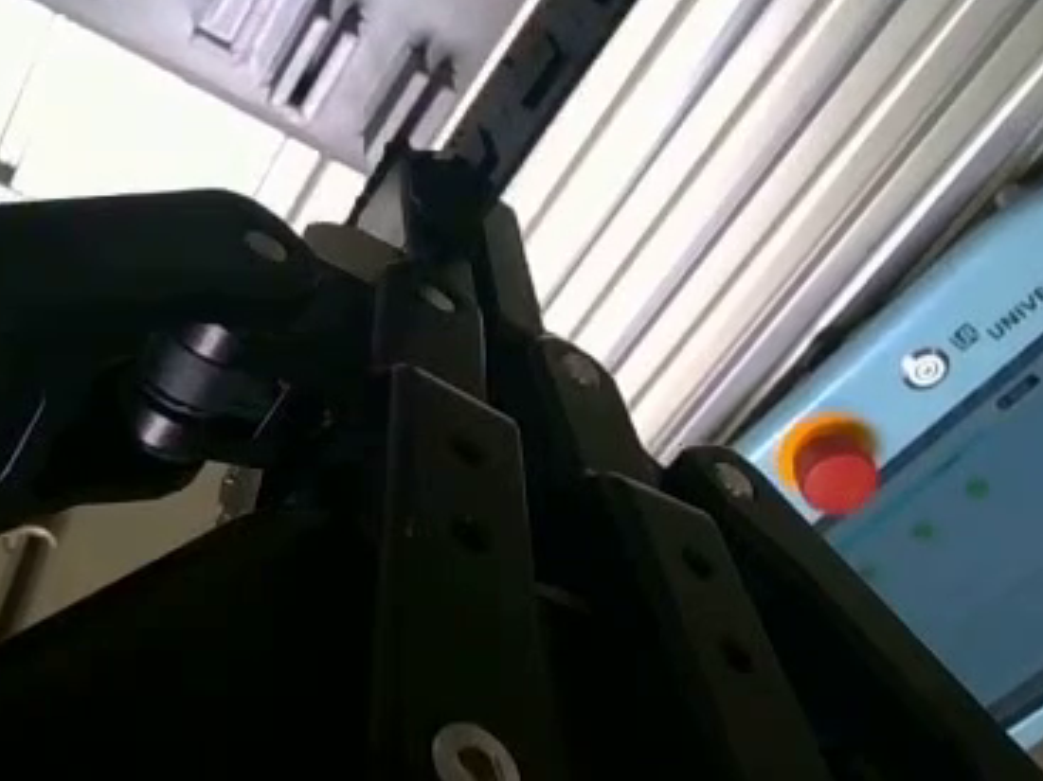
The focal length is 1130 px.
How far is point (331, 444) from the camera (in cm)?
10.3
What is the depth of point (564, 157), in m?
0.401
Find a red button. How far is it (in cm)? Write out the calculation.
Position in the image: (836, 470)
Edge pixels: (820, 439), (851, 512)
Apparent size = √((851 - 820)² + (512 - 439)²) = 79 px
Physical size ≈ 3.1 cm
Depth = focal length · physical size / apparent size = 1130 · 3.1 / 79 = 44.3 cm
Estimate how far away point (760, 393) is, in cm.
45.0
